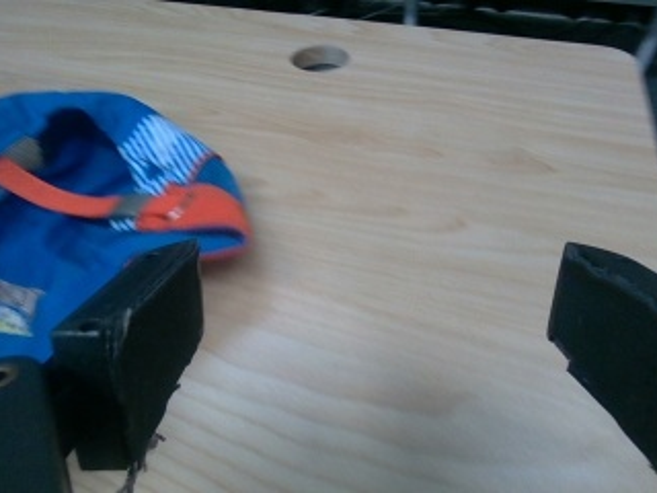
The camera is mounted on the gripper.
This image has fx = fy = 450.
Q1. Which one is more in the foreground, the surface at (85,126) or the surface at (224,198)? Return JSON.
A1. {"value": "surface at (224,198)"}

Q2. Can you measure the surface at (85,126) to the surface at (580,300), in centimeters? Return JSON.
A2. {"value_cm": 27.1}

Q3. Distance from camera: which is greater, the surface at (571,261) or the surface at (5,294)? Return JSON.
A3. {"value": "surface at (5,294)"}

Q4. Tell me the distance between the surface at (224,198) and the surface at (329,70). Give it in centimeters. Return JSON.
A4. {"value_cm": 19.6}

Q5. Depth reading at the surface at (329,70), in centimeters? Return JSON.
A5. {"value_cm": 36.3}

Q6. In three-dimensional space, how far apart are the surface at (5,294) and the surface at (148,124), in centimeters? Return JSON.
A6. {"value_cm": 11.2}

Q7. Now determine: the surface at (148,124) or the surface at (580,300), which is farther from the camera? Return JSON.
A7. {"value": "surface at (148,124)"}

